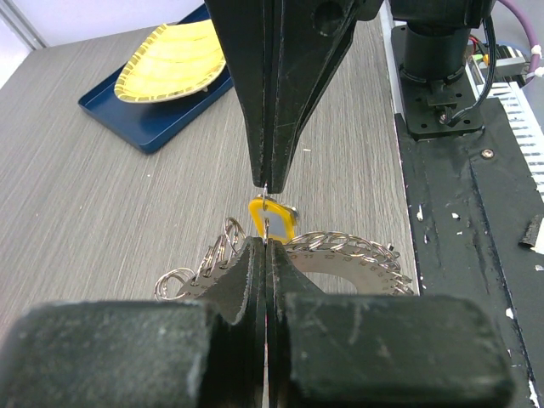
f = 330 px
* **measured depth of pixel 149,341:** 3.2 cm.
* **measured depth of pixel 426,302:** 3.4 cm.
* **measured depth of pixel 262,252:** 12.7 cm.
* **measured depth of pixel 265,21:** 9.5 cm.
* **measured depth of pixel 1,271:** 37.3 cm.
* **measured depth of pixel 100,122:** 48.9 cm.
